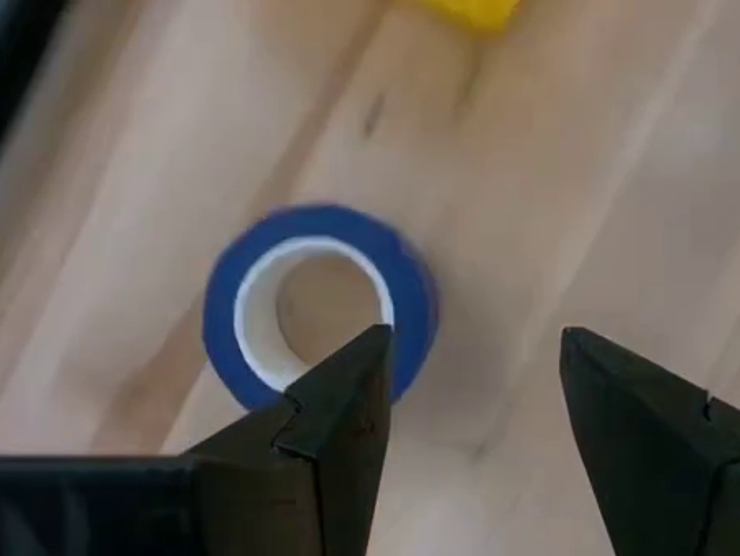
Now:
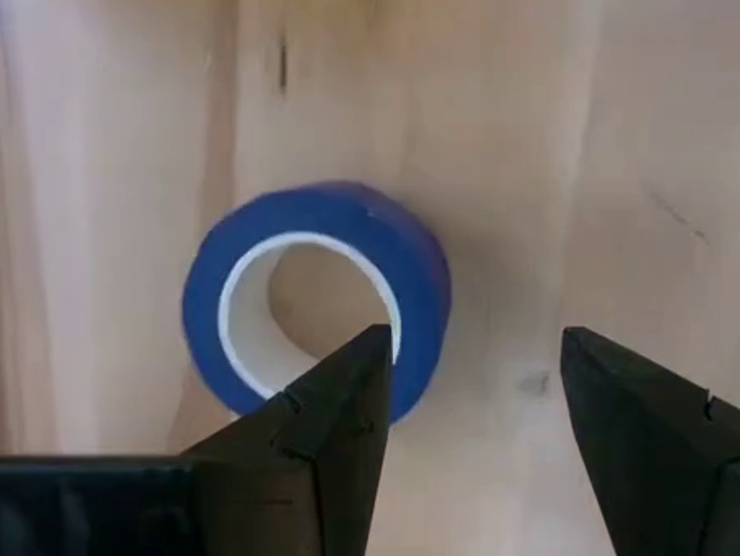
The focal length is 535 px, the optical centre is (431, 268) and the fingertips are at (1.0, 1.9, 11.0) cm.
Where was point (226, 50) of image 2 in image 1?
[329, 97]
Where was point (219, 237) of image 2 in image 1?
[247, 239]
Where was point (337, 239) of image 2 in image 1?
[351, 246]
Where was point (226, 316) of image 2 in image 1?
[242, 310]
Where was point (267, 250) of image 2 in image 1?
[287, 253]
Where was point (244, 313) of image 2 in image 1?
[258, 309]
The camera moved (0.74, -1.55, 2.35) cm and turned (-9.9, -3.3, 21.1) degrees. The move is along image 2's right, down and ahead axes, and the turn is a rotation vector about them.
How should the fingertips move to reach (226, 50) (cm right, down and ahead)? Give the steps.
In image 1: (329, 97)
Lens distortion: small
With the camera's turn undone = (329, 97) rotated by (9.9, 3.3, -21.1) degrees = (280, 40)
Shift in x = 280 − 226 = 54 px
Pixels from centre = 280 − 431 = -151 px
Depth = (focal length × move right − pixels from centre × move ahead) ÷ shift = (535 × 0.74 − (-151) × 2.35) ÷ 54 = (395.9 − (-354.85)) ÷ 54 = 750.75 ÷ 54 = 13.9 cm
Right of the camera = (x − centre x) × depth ÷ focal length = (226 − 431) × 13.9 ÷ 535 = -5.3 cm
Down from the camera = (y − centre y) × depth ÷ focal length = (50 − 268) × 13.9 ÷ 535 = -5.7 cm
Offset = (right, down, depth) − fingertips = (-5.3, -5.7, 13.9) − (1.0, 1.9, 11.0) = (-6.3, -7.6, 2.9) cm
Is that point where the fingertips would close? no
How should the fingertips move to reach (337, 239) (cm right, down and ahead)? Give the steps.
In image 1: (351, 246)
Lens distortion: small
With the camera's turn undone = (351, 246) rotated by (9.9, 3.3, -21.1) degrees = (361, 180)
Shift in y = 180 − 239 = -59 px
Pixels from centre = 180 − 268 = -88 px
Depth = (focal length × move down − pixels from centre × move ahead) ÷ shift = (535 × (-1.55) − (-88) × 2.35) ÷ (-59) = (-829.25 − (-206.8)) ÷ (-59) = -622.45 ÷ (-59) = 10.6 cm
Right of the camera = (x − centre x) × depth ÷ focal length = (337 − 431) × 10.6 ÷ 535 = -1.9 cm
Down from the camera = (y − centre y) × depth ÷ focal length = (239 − 268) × 10.6 ÷ 535 = -0.6 cm
Offset = (right, down, depth) − fingertips = (-1.9, -0.6, 10.6) − (1.0, 1.9, 11.0) = (-2.9, -2.5, -0.4) cm
Is that point where the fingertips would close? no
